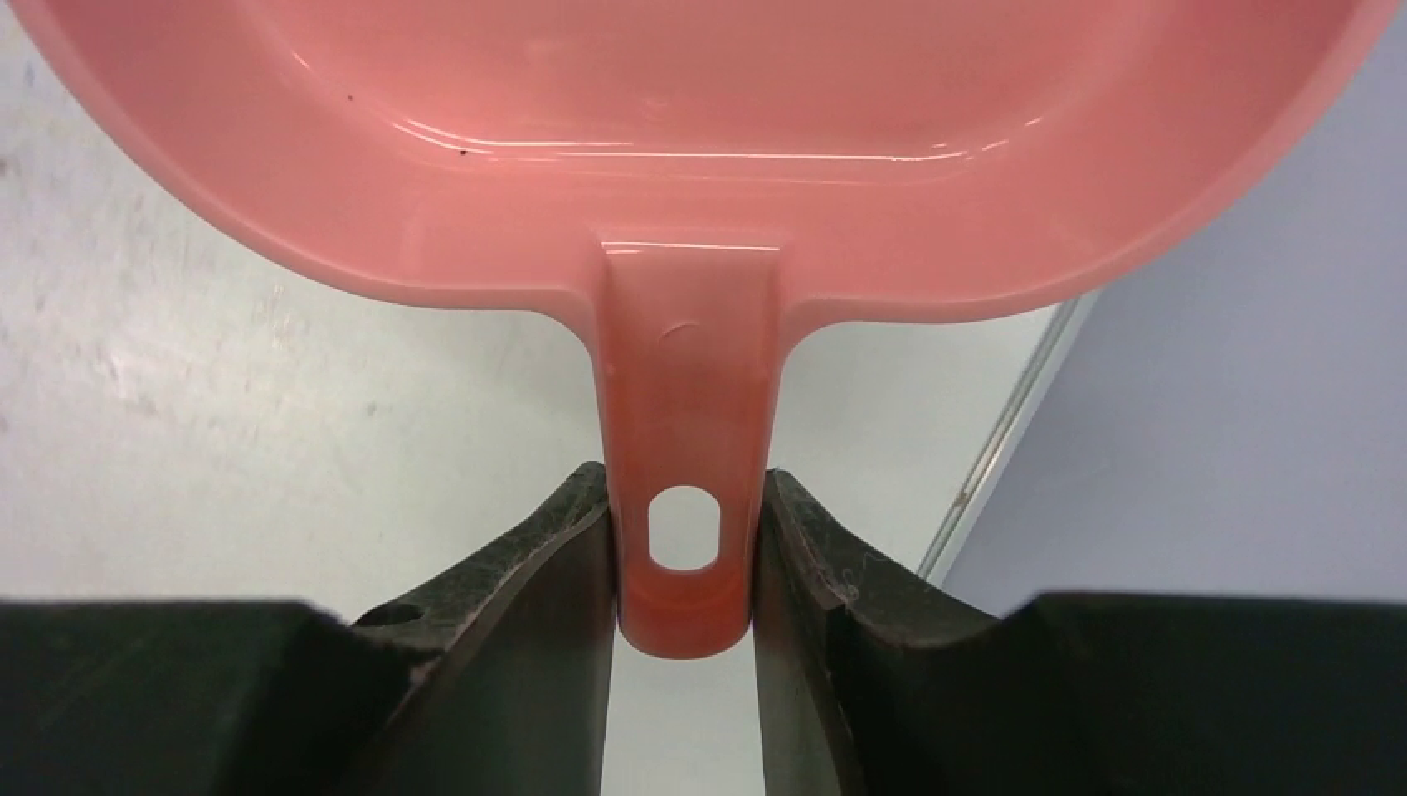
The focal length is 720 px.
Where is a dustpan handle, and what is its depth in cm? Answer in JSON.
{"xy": [686, 335], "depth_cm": 9.8}
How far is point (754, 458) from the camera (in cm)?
10.6
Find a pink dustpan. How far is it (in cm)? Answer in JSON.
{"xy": [715, 174], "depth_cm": 10.5}
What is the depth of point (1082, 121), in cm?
9.8
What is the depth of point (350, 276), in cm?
8.6
